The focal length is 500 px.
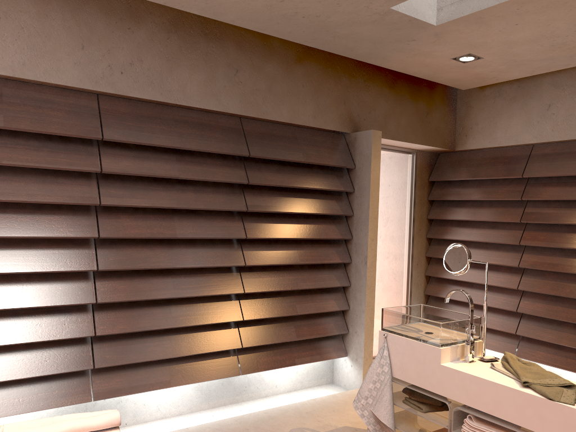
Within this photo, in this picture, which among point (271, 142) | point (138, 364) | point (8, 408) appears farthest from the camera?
point (271, 142)

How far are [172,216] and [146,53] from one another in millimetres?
1025

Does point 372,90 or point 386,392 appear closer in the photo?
point 386,392

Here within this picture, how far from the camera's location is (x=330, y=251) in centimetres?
393

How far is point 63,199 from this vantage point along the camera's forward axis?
2.76 metres

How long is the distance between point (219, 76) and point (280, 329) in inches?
72.7

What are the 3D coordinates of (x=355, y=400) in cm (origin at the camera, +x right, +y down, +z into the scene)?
(37, 103, 278)

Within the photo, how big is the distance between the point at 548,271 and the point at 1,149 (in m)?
4.00

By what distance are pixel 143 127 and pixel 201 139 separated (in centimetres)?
38

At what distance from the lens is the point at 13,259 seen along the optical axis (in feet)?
8.73

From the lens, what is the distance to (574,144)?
3997 mm

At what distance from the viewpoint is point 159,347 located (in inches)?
123

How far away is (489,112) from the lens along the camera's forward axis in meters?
4.55

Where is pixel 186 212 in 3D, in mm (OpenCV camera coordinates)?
(-666, -20, 3273)

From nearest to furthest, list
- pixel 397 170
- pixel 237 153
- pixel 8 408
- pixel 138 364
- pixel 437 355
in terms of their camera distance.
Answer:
1. pixel 437 355
2. pixel 8 408
3. pixel 138 364
4. pixel 237 153
5. pixel 397 170

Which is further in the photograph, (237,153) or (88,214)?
(237,153)

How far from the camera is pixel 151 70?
3.10 m

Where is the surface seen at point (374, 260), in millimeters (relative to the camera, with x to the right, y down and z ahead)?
(676, 350, 3906)

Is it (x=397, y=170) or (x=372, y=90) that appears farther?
(x=397, y=170)

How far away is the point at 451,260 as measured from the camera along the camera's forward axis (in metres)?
2.84

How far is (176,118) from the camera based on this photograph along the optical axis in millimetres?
3241

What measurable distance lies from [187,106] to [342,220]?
5.06ft

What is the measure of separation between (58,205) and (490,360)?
2.49 meters
